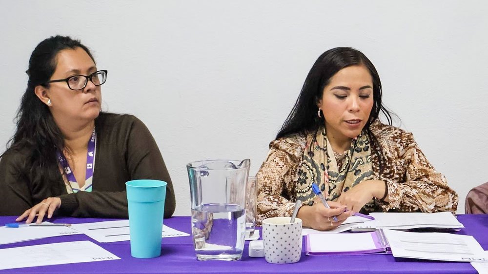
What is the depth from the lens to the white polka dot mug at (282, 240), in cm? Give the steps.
Edges: (282, 217), (282, 264)
Actual size across the line of sight ~ 10.3 cm
Size in pixels = 264 - 217 = 47 px
Focal length ~ 1210 px
Distance = focal length * actual size / size in pixels = 1210 * 10.3 / 47 = 265.2 cm
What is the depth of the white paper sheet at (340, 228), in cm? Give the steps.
Edges: (302, 234), (368, 218)
Actual size across the line of sight ~ 16.5 cm
Size in pixels = sqrt((368 - 302)**2 + (234 - 218)**2) = 68 px
Distance = focal length * actual size / size in pixels = 1210 * 16.5 / 68 = 293.6 cm
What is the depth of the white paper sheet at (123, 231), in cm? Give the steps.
Edges: (70, 226), (190, 235)
Actual size across the line of sight ~ 29.1 cm
Size in pixels = sqrt((190 - 70)**2 + (235 - 226)**2) = 120 px
Distance = focal length * actual size / size in pixels = 1210 * 29.1 / 120 = 293.4 cm
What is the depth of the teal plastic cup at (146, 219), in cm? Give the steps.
Edges: (146, 179), (146, 258)
Actual size across the line of sight ~ 17.6 cm
Size in pixels = 258 - 179 = 79 px
Distance = focal length * actual size / size in pixels = 1210 * 17.6 / 79 = 269.6 cm
